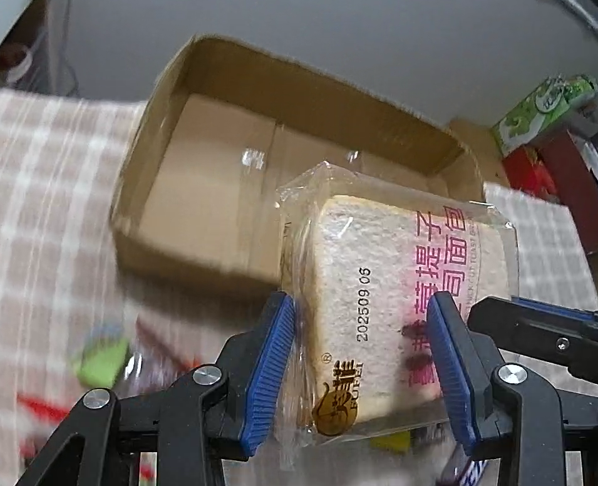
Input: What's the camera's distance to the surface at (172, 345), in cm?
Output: The depth is 22.1 centimetres.
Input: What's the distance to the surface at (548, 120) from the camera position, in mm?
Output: Estimated at 767 millimetres.
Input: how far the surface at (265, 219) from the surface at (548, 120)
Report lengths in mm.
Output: That's roughly 848 millimetres.
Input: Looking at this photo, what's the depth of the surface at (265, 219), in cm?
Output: Somewhere near 27.6 centimetres.
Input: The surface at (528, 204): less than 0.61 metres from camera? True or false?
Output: true
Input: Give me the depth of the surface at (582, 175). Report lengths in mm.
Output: About 725 millimetres from the camera.
